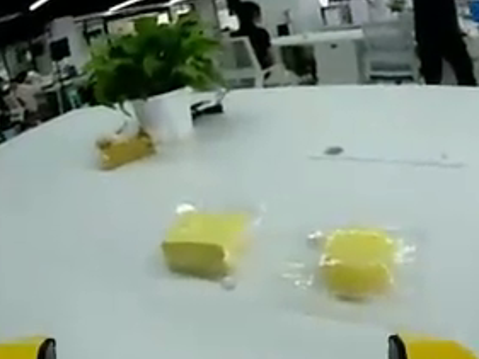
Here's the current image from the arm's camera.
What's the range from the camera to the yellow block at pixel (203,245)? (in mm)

399

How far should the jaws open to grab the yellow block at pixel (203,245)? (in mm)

92

